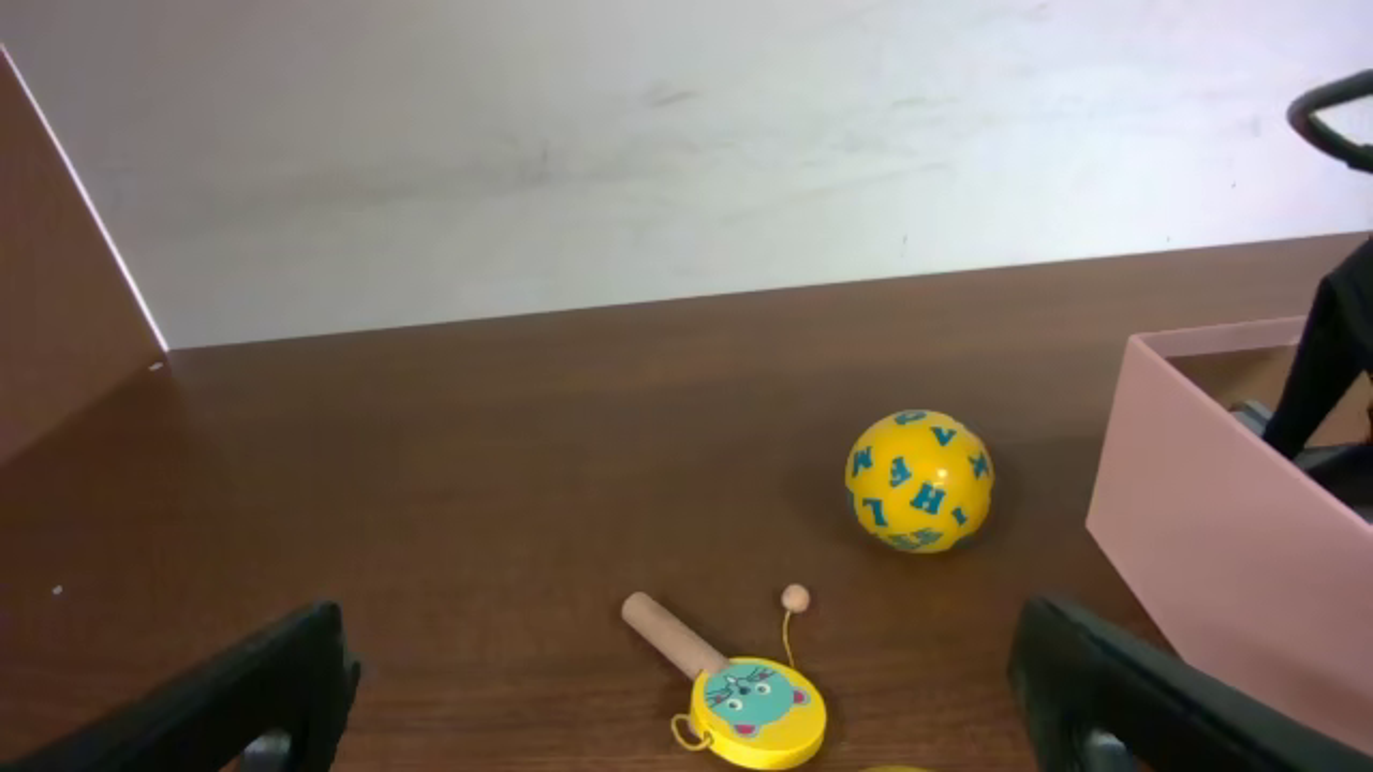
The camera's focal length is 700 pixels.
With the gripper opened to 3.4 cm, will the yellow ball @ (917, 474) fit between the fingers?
No
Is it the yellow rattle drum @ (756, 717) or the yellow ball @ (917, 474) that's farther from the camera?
The yellow ball sits farther back.
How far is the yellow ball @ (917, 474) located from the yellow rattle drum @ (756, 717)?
Roughly 128 mm.
